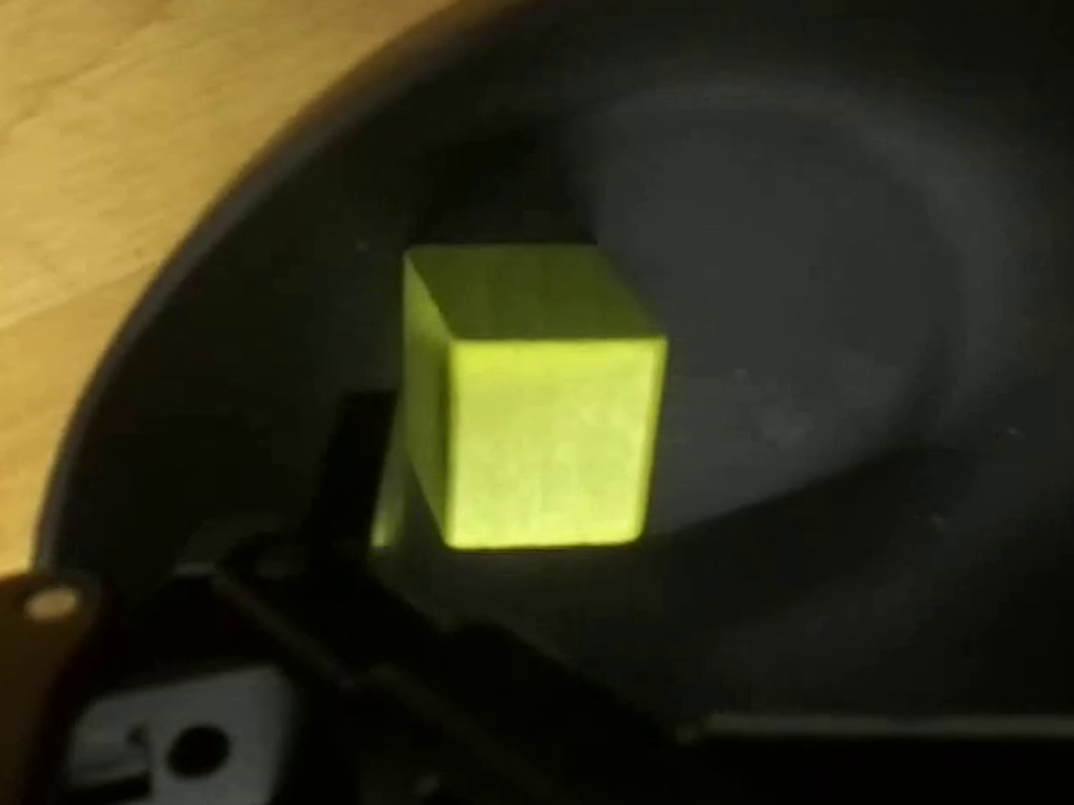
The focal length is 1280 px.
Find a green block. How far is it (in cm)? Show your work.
Pixel: (530, 335)
Edges: (533, 245), (533, 546)
Size in pixels = 546 − 245 = 301 px
Real size ≈ 4.2 cm
Distance from the camera = focal length × real size ÷ size in pixels = 1280 × 4.2 ÷ 301 = 17.9 cm
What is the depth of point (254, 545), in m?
0.116
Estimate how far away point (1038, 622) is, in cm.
20.7
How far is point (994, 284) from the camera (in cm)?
19.7
